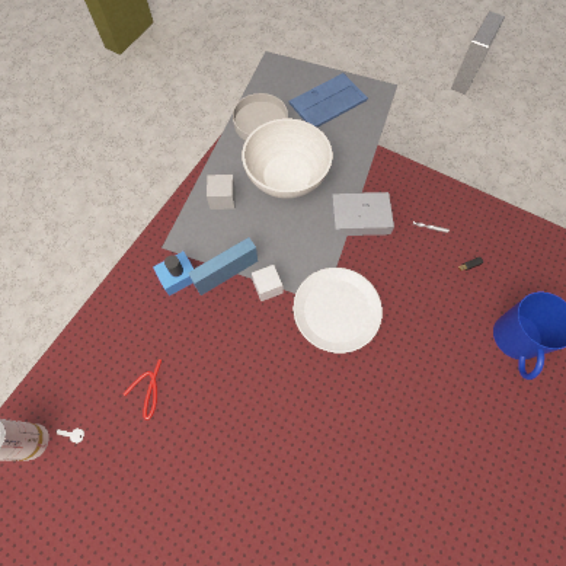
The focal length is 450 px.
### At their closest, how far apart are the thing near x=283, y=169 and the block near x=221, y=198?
~2.7 centimetres

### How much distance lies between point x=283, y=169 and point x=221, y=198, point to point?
~15.5 centimetres

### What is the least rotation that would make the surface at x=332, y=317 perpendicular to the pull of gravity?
~0 degrees

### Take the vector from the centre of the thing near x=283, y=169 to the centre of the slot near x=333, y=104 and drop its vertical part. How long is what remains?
~21.3 centimetres

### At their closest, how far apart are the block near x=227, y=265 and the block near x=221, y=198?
~10.2 centimetres

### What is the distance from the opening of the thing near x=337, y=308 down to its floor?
~1.2 centimetres

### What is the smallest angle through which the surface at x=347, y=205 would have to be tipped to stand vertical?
~90 degrees

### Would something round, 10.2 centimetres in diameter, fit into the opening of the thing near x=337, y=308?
yes

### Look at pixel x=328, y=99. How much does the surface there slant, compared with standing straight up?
~85 degrees

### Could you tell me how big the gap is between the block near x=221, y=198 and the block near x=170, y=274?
~11.4 centimetres

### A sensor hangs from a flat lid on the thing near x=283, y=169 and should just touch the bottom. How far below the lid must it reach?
~7.1 centimetres

